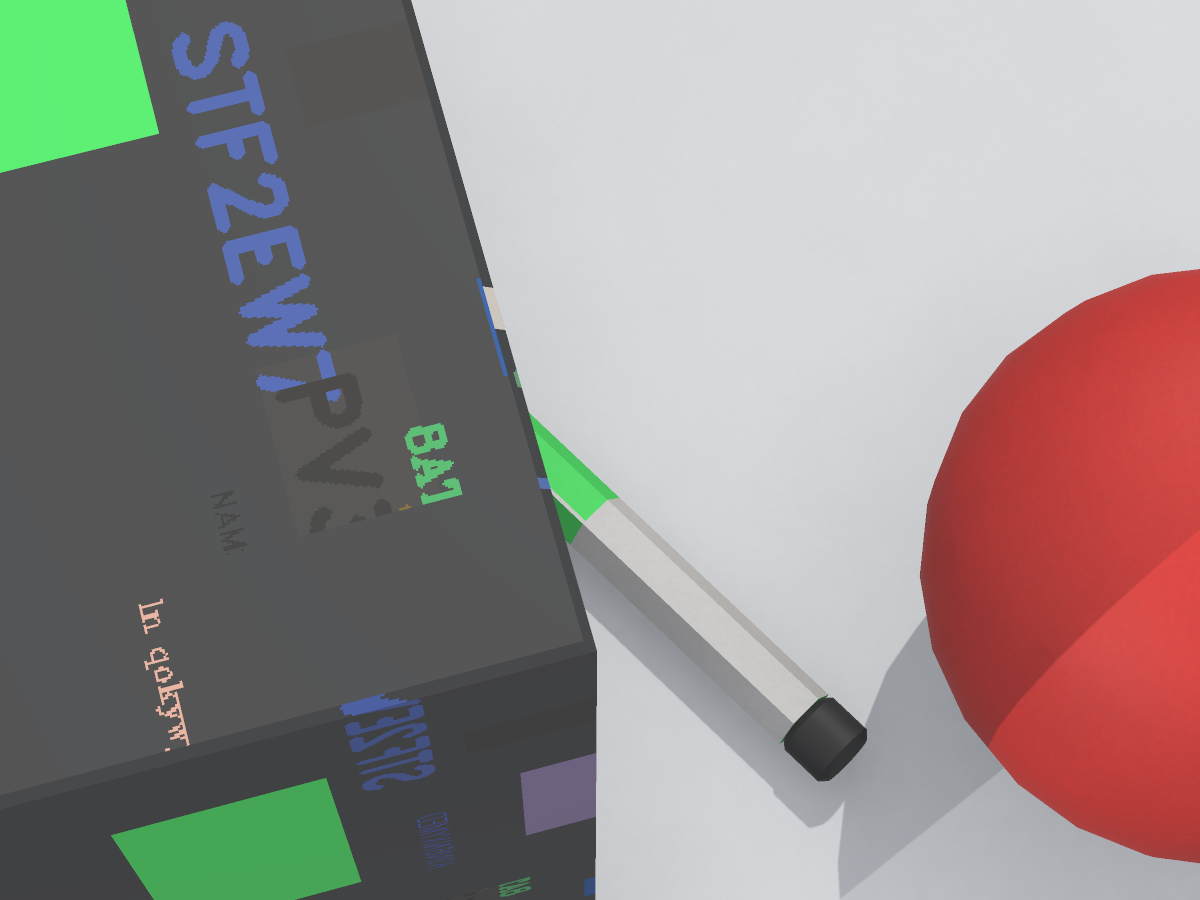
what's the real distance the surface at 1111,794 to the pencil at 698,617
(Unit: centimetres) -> 7.5
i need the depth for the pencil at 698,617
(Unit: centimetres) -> 46.2
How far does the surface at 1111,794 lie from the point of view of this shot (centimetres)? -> 41.3
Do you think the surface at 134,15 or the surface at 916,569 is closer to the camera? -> surface at 134,15
